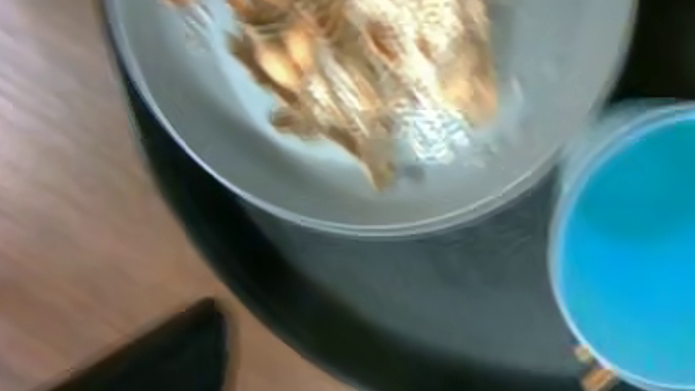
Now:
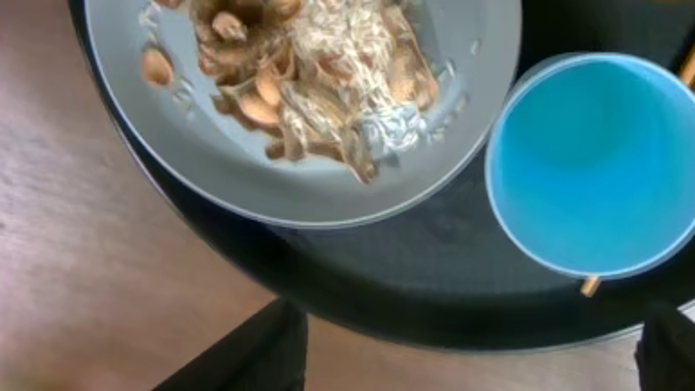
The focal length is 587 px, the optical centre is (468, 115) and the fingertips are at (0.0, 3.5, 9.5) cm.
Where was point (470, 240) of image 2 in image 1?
[478, 291]
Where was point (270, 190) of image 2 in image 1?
[262, 163]
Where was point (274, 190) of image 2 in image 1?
[267, 164]
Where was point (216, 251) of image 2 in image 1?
[175, 217]
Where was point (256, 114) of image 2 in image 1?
[273, 69]
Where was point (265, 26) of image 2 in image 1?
out of view
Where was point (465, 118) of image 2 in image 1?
[516, 148]
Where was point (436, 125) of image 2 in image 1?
[480, 148]
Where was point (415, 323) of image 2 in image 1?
[389, 373]
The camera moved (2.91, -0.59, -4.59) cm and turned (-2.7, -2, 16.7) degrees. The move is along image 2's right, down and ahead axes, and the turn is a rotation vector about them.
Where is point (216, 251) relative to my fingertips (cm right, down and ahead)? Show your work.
Match in image 1: (175, 217)
Lens distortion: small
With the camera's turn undone = (175, 217) rotated by (2.7, 2, -16.7) degrees = (239, 262)
Disparity in x = 239 - 216 = 23 px
Pixels from centre = 239 - 468 = -229 px
Depth = (focal length * move right - pixels from centre * move ahead) / disparity = (587 * 2.91 - (-229) * (-4.59)) / 23 = (1708.17 - 1051.11) / 23 = 657.06 / 23 = 28.6 cm
Right of the camera = (x - centre x) * depth / focal length = (216 - 468) * 28.6 / 587 = -12.3 cm
Down from the camera = (y - centre y) * depth / focal length = (251 - 115) * 28.6 / 587 = 6.6 cm
Offset = (right, down, depth) - fingertips = (-12.3, 6.6, 28.6) - (0.0, 3.5, 9.5) = (-12.3, 3.1, 19.1) cm
Between the fingers? no
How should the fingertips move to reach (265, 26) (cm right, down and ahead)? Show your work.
Match in image 1: out of view, so can't triangulate
Depth ~ 24.4 cm
Right of the camera = (x - centre x) * depth / focal length = (265 - 468) * 24.4 / 587 = -8.4 cm
Down from the camera = (y - centre y) * depth / focal length = (26 - 115) * 24.4 / 587 = -3.7 cm
Offset = (right, down, depth) - fingertips = (-8.4, -3.7, 24.4) - (0.0, 3.5, 9.5) = (-8.4, -7.2, 14.9) cm
Between the fingers? no
